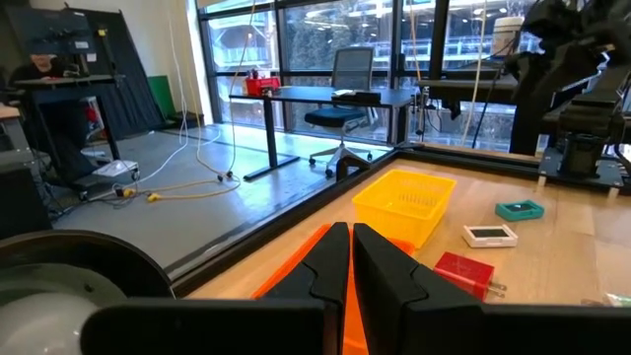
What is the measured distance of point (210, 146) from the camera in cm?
412.3

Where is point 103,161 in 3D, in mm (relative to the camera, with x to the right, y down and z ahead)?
(-2143, -195, 3148)

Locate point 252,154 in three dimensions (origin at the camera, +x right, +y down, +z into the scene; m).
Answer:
(-0.761, -0.308, 3.714)

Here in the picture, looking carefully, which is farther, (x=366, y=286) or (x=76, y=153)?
(x=76, y=153)

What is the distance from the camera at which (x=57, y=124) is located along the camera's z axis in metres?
2.73

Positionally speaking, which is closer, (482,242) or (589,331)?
(589,331)

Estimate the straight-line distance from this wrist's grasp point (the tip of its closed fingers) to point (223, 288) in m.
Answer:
0.32

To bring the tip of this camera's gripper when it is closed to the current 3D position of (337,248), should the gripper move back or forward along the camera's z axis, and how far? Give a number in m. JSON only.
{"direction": "back", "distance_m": 0.027}

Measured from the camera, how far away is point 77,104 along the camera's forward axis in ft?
9.26

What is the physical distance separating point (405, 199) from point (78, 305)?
487mm

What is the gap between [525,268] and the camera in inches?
15.35

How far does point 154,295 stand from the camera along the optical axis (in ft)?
0.60

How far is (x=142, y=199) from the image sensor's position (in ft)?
8.81

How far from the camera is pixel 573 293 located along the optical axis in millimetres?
348

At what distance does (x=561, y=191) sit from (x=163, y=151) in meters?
4.11

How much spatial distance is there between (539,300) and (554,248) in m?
0.12

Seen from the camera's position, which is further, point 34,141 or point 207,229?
point 34,141

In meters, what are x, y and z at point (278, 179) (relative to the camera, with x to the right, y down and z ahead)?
(-0.371, -0.008, 2.980)

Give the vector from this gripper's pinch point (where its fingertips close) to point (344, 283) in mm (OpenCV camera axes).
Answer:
(-5, 2, -43)

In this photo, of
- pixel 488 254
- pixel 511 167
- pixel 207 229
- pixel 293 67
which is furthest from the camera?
pixel 293 67

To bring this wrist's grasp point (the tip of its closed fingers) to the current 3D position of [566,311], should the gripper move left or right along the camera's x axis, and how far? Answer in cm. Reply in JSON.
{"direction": "right", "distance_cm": 1.7}

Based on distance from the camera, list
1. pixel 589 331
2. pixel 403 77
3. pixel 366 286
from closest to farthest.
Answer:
pixel 589 331 < pixel 366 286 < pixel 403 77

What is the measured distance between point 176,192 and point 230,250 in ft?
8.57

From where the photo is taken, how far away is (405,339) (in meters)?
0.06

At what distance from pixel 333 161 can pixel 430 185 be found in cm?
267.4

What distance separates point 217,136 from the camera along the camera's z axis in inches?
175.56

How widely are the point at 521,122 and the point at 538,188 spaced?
0.47 m
